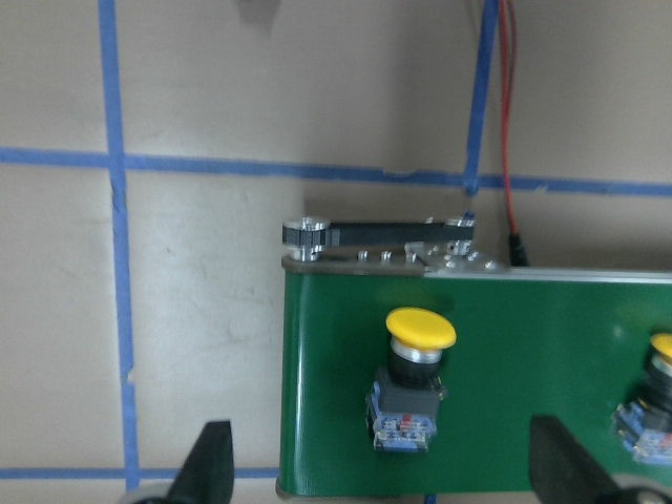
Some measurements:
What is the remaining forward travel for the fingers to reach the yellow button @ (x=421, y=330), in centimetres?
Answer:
~11.1 centimetres.
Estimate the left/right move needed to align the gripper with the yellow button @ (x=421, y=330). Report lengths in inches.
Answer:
1.3 inches to the right.
